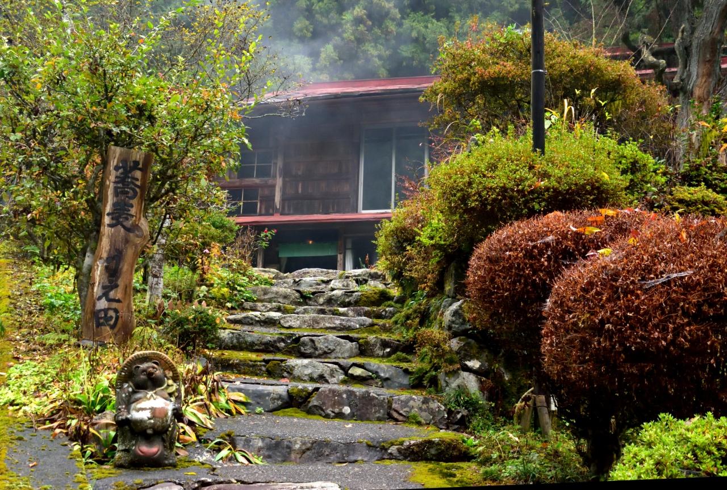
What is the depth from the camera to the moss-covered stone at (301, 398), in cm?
502.7
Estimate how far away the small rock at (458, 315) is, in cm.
549.6
